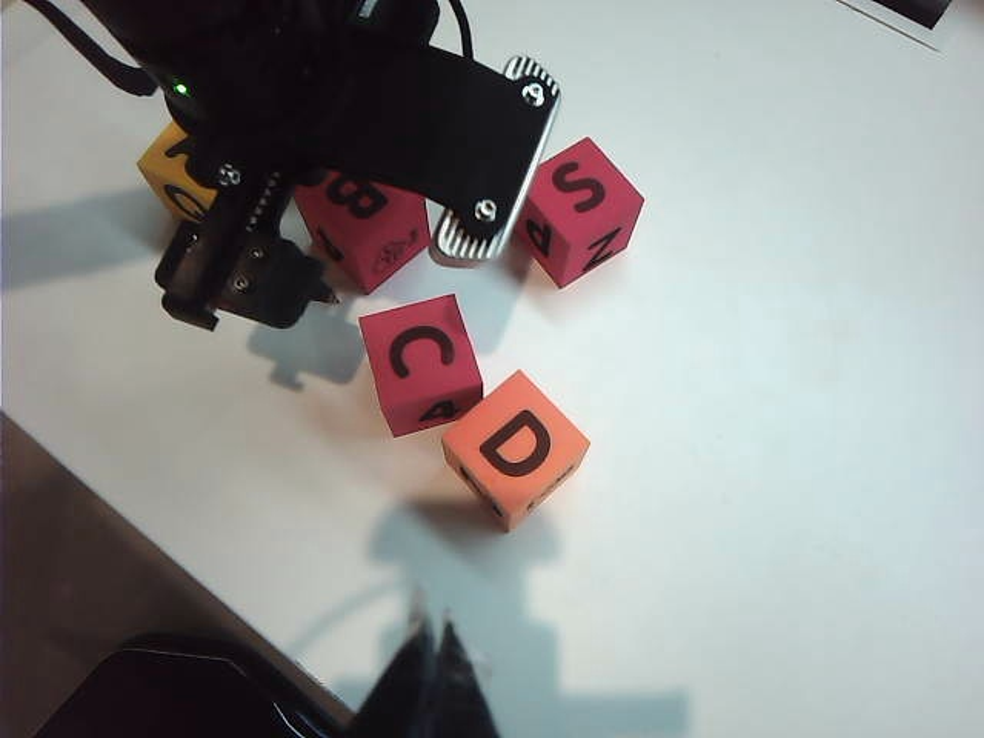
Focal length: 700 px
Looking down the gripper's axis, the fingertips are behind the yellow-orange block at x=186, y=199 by 12.2 inches.
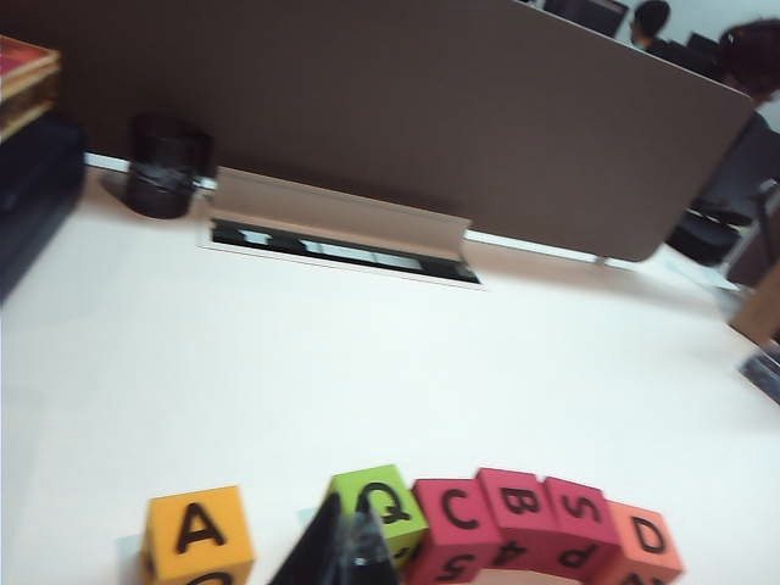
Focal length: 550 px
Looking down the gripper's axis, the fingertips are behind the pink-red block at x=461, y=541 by 6.8 inches.
